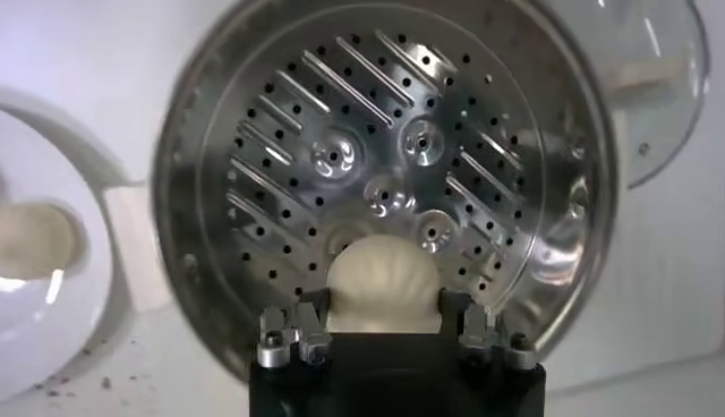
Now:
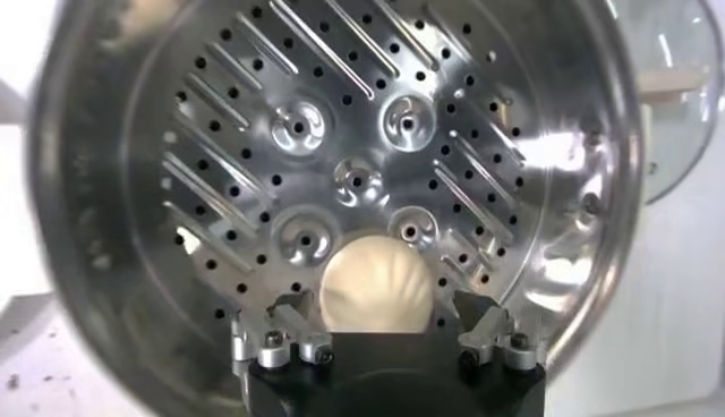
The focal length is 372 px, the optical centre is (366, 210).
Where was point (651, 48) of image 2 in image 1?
[637, 37]
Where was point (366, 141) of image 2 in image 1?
[389, 161]
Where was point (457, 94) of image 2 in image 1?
[462, 114]
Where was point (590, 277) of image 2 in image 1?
[583, 259]
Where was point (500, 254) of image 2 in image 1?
[508, 244]
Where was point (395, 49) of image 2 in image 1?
[408, 83]
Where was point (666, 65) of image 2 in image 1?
[654, 50]
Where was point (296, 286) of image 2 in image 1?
hidden
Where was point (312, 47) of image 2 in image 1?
[338, 89]
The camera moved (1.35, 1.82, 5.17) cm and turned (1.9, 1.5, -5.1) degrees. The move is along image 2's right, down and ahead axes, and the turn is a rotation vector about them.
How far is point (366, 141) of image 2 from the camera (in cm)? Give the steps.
Same point in image 1: (389, 161)
Lens distortion: small
With the camera's turn undone = (389, 161) rotated by (-1.9, -1.5, 5.1) degrees = (383, 175)
Shift in y = 175 - 141 = 34 px
Pixels from centre = 175 - 210 = -35 px
Depth = (focal length * move down - pixels from centre * move ahead) / shift = (372 * 1.82 - (-35) * 5.17) / 34 = (677.04 - (-180.95)) / 34 = 857.99 / 34 = 25.2 cm
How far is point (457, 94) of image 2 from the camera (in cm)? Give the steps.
Same point in image 1: (462, 114)
Lens distortion: small
With the camera's turn undone = (462, 114) rotated by (-1.9, -1.5, 5.1) degrees = (458, 136)
Shift in y = 136 - 94 = 42 px
Pixels from centre = 136 - 210 = -74 px
Depth = (focal length * move down - pixels from centre * move ahead) / shift = (372 * 1.82 - (-74) * 5.17) / 42 = (677.04 - (-382.58)) / 42 = 1059.62 / 42 = 25.2 cm
